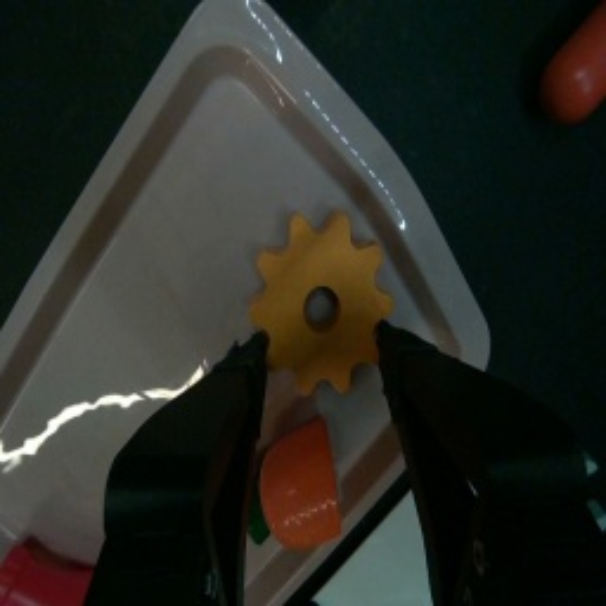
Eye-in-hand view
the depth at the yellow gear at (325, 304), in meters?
about 0.143 m
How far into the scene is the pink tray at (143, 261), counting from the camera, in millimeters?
about 139 mm
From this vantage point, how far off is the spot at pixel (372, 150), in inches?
about 5.1 in
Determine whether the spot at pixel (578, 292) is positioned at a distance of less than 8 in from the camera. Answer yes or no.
yes
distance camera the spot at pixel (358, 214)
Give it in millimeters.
about 142 mm
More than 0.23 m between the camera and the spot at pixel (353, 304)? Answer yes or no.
no
